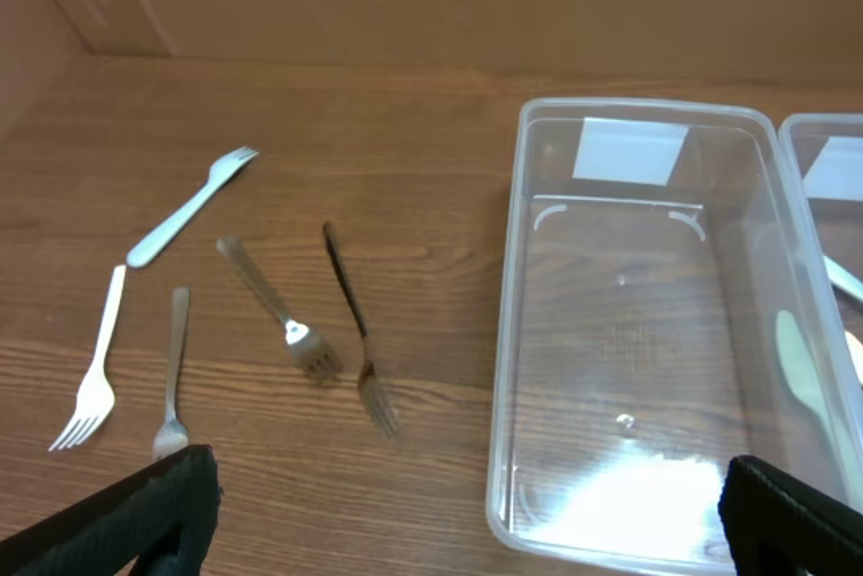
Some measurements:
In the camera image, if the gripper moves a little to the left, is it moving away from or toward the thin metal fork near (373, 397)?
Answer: toward
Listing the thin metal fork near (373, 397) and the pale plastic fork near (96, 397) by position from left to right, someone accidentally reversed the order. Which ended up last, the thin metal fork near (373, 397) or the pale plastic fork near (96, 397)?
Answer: the pale plastic fork
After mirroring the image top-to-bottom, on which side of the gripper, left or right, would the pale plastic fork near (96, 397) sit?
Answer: left
